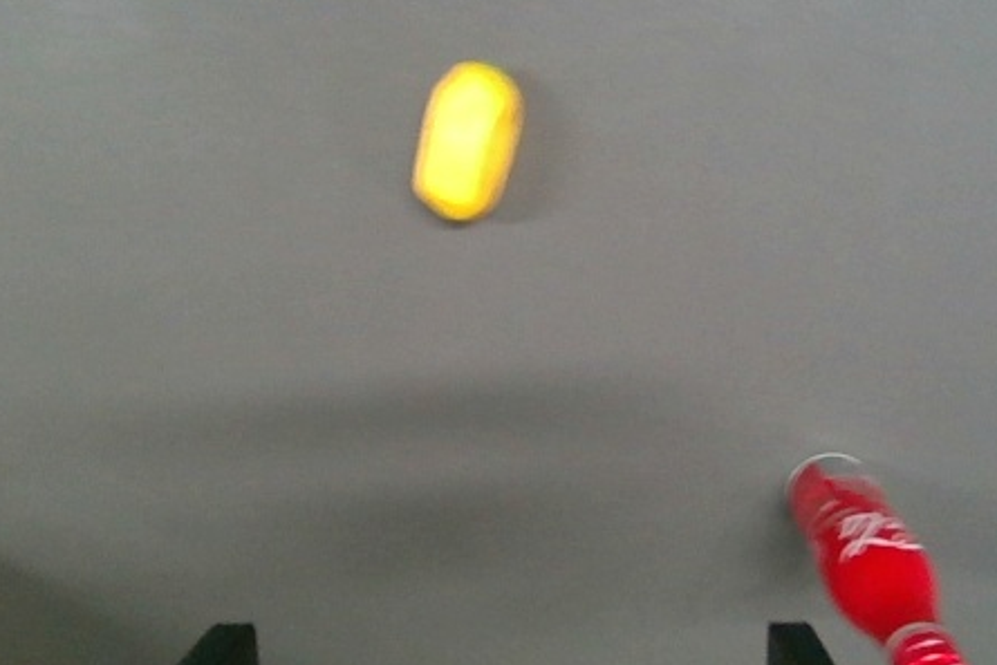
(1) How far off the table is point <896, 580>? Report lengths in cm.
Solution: 13.8cm
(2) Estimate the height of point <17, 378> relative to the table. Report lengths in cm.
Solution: 0.0cm
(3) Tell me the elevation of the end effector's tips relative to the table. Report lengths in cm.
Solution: 36.0cm
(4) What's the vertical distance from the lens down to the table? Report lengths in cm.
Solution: 49.6cm
